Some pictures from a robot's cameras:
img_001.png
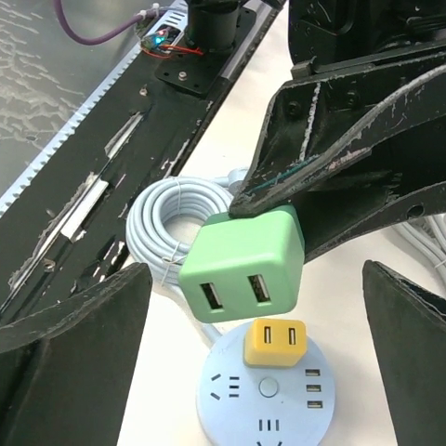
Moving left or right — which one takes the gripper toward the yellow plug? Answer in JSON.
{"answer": "right"}
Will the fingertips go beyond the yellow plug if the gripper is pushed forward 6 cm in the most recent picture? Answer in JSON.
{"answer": true}
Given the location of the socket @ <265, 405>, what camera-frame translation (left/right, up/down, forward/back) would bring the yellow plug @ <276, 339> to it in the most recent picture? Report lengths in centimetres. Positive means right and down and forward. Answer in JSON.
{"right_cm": -0.8, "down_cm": 5.5, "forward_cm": 1.9}
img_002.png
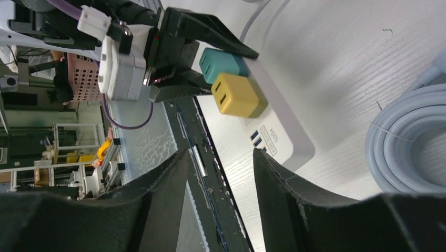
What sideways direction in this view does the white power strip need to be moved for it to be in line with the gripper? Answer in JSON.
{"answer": "left"}
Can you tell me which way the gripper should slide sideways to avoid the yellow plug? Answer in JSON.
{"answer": "left"}
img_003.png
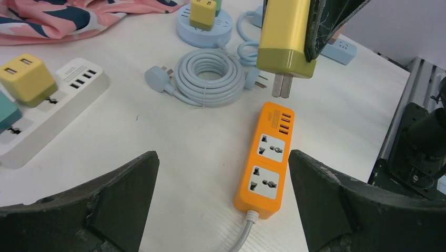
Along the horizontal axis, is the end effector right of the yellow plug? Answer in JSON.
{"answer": true}
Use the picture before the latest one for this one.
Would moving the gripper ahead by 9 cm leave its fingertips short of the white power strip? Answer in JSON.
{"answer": false}
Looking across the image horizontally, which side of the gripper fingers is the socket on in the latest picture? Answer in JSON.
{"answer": "left"}
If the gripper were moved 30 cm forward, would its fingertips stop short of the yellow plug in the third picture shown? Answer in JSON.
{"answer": false}
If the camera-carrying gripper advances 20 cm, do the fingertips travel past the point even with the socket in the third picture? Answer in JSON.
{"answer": true}
